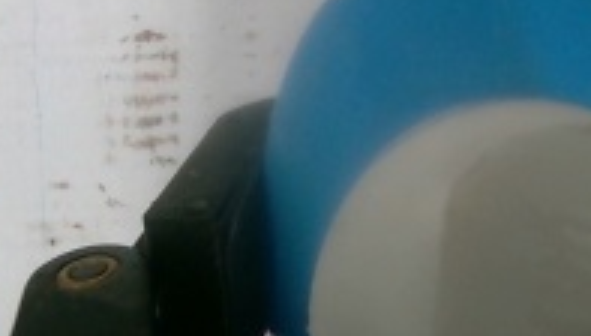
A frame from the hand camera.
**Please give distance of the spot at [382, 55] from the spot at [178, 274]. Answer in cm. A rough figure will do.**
Approximately 3 centimetres

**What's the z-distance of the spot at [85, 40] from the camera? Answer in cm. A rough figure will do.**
Approximately 36 centimetres

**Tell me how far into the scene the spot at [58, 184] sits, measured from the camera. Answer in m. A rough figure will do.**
Approximately 0.38 metres

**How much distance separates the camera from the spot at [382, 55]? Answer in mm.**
Approximately 73 millimetres

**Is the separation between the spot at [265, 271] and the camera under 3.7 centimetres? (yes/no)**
No

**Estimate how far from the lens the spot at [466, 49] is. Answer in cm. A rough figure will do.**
Approximately 7 centimetres

